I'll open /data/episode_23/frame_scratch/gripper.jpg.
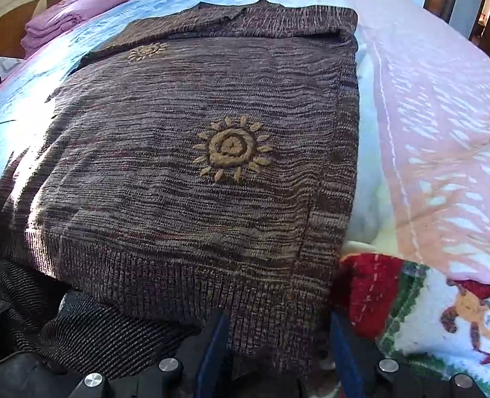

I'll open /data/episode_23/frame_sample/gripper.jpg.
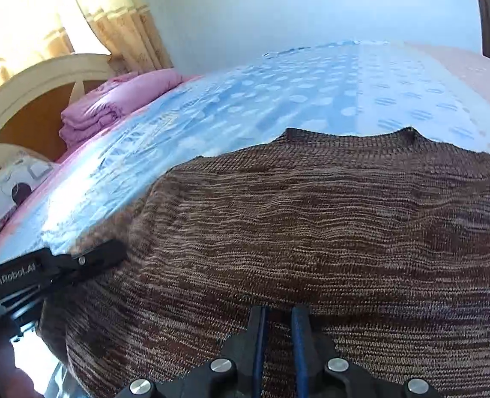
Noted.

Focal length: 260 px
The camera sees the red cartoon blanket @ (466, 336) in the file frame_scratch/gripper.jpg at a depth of 2.4 in.
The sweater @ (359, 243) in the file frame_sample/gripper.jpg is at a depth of 4.8 in.
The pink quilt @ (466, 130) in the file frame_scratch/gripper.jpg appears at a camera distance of 6.9 in.
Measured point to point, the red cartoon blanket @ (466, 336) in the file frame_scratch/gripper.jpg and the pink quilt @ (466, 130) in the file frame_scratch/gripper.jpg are 8.0 in apart.
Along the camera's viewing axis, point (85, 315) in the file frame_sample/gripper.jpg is 6.2 in out.
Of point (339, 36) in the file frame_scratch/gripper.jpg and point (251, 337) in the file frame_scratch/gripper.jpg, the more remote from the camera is point (339, 36) in the file frame_scratch/gripper.jpg.
